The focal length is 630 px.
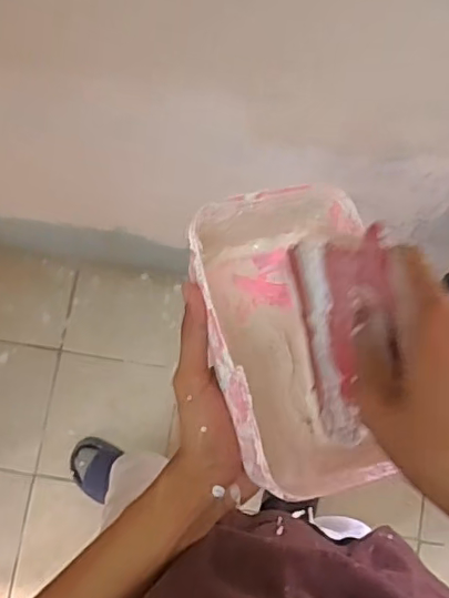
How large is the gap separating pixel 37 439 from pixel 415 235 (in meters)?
1.009

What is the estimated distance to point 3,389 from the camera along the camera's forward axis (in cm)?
153.6

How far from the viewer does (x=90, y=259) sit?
1.630 metres

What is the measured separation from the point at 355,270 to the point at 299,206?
9.6 cm

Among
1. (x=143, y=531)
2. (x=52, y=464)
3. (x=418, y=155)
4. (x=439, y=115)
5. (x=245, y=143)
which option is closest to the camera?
(x=143, y=531)

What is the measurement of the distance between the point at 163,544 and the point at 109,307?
4.027 ft

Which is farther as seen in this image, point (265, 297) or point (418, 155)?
point (418, 155)

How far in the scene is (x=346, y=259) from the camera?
13.56 inches

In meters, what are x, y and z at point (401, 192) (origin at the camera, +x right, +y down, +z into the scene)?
(0.248, -0.149, 0.877)

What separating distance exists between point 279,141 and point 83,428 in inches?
36.10

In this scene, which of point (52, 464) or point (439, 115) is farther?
point (52, 464)

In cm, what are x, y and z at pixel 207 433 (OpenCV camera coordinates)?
(-1.1, 8.6, 40.2)

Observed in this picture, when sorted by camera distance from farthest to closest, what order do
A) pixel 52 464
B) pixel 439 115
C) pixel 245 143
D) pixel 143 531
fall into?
pixel 52 464, pixel 245 143, pixel 439 115, pixel 143 531

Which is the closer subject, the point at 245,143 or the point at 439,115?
the point at 439,115

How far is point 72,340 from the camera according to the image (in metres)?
1.565

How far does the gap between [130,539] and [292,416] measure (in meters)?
0.131

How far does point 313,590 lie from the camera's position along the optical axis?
0.405 meters

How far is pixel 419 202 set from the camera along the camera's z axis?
0.894 metres

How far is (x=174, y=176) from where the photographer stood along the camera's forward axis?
0.999 meters

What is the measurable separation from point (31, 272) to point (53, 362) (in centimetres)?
23.8

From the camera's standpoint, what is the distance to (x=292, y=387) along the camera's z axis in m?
0.431

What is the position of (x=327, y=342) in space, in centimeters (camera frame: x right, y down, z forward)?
(6.2, 2.6, 37.7)

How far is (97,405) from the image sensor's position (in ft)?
4.975
